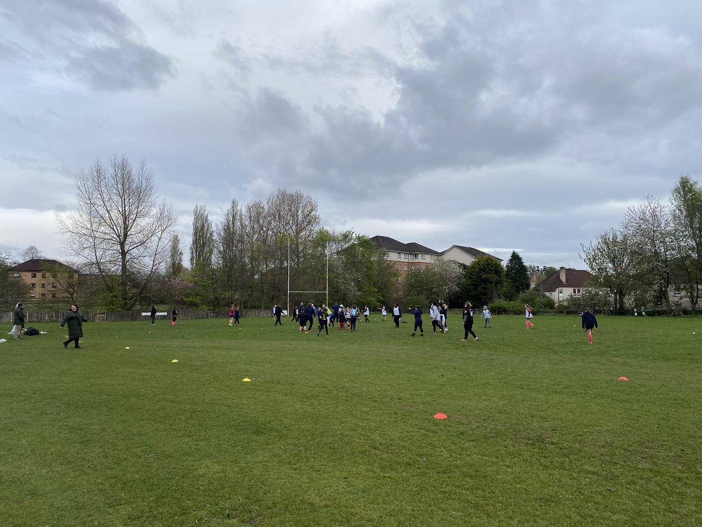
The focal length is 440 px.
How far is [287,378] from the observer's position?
10.9 meters

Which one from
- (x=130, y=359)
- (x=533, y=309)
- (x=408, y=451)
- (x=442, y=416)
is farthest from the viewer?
(x=533, y=309)

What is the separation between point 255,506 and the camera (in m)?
4.27

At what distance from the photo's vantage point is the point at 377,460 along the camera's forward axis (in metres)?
5.42

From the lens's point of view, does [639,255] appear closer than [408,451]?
No

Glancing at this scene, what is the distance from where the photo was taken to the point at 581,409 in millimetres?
7840

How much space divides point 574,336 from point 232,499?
21771 mm

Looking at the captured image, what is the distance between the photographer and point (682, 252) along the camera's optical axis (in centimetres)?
5053

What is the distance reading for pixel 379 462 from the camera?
535 cm

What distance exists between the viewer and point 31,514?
4.08 metres

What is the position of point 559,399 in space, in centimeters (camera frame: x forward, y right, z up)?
(860, 405, -264)

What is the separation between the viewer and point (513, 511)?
415 cm

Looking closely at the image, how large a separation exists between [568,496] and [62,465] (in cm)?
565

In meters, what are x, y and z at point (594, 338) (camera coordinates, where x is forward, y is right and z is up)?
(21.50, 11.79, -3.62)

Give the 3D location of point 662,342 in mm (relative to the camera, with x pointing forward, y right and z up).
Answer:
(19047, 13384, -3380)

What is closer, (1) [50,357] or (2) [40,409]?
(2) [40,409]

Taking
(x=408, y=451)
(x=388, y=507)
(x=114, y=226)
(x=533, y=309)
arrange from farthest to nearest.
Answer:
(x=533, y=309), (x=114, y=226), (x=408, y=451), (x=388, y=507)

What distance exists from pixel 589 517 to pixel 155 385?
8.92 m

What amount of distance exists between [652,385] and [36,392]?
13.4 metres

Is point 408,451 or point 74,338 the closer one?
point 408,451

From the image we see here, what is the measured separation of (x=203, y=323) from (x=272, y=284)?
1798cm

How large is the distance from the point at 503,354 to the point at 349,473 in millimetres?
12372

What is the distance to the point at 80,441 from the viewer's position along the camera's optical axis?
239 inches
